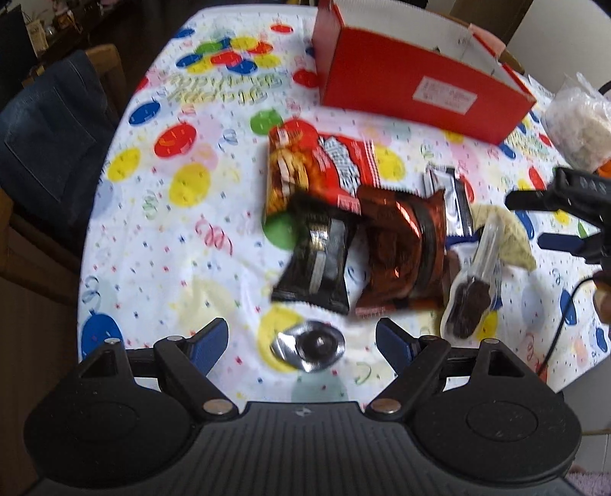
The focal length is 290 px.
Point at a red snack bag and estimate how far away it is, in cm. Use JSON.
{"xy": [327, 166], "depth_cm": 22.8}
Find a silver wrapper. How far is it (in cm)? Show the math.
Location: (312, 345)
Edges: (282, 331), (338, 359)
Size in the image = sqrt((338 - 282)^2 + (359 - 331)^2) = 63 px
Real size ≈ 4.5 cm
Depth = focal length * real size / size in the image = 290 * 4.5 / 63 = 20.7 cm
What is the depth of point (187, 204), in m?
0.228
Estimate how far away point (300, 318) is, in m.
0.204
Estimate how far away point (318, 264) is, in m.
0.200
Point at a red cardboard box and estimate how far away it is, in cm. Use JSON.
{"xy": [389, 57], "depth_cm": 23.0}
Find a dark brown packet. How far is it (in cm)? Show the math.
Location: (312, 277)
Edges: (310, 303), (329, 204)
Size in the image = sqrt((329 - 310)^2 + (303 - 204)^2) = 101 px
Real size ≈ 7.4 cm
Depth = focal length * real size / size in the image = 290 * 7.4 / 101 = 21.2 cm
